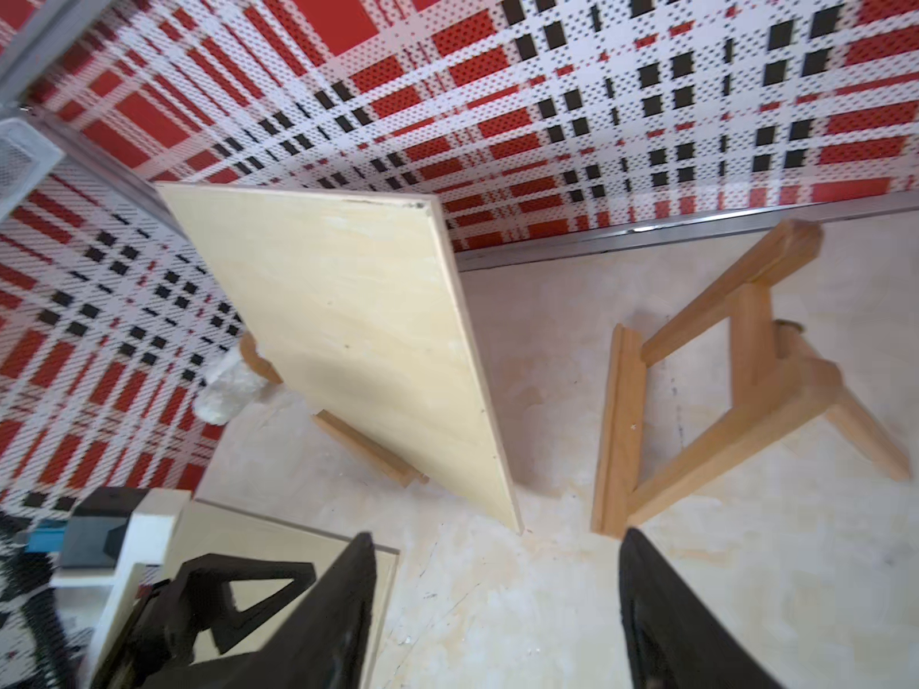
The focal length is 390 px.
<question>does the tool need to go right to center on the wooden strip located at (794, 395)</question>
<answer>yes</answer>
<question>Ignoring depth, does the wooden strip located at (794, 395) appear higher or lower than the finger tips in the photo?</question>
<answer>The wooden strip located at (794, 395) is higher in the photo.</answer>
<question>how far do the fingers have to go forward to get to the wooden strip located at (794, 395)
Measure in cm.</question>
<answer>In the pointing direction, the distance still to close between the jaws and the wooden strip located at (794, 395) is 6.7 cm.</answer>
